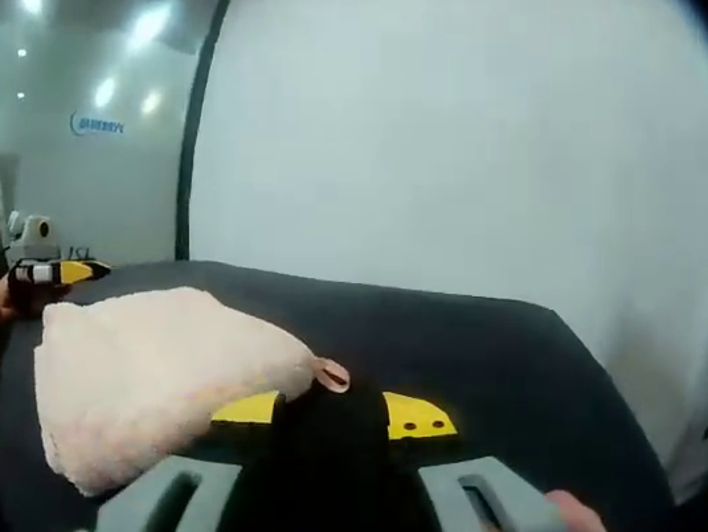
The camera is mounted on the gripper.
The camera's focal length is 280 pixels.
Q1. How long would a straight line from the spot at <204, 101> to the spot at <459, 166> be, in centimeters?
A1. 112.8 cm

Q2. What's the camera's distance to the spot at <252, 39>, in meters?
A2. 0.803 m

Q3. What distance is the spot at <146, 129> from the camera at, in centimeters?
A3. 80.4 cm

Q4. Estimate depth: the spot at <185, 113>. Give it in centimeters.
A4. 93.8 cm

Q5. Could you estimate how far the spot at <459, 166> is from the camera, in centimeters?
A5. 54.7 cm

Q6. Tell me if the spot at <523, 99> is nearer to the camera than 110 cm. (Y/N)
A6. Y

